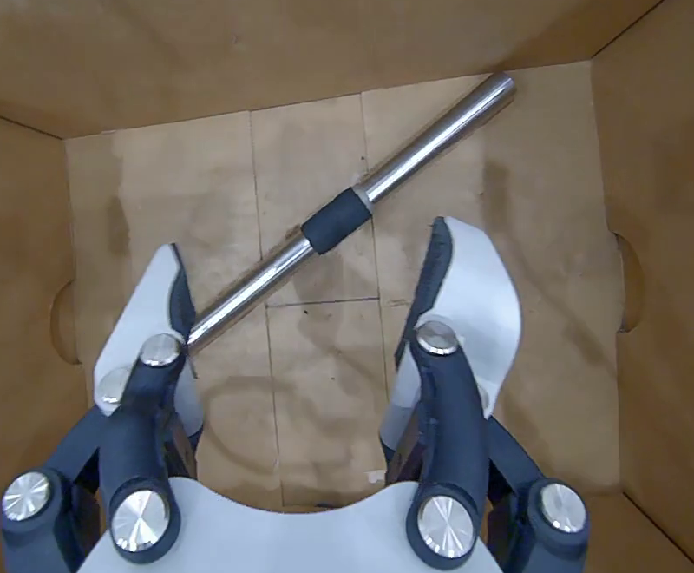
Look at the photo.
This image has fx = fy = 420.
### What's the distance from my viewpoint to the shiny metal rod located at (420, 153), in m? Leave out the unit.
0.198

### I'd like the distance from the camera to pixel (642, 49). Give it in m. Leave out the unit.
0.161

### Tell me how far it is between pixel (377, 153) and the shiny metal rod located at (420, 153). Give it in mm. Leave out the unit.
24

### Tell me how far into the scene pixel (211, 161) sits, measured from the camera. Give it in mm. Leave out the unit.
214

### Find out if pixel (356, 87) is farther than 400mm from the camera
No

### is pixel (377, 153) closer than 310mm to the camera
Yes

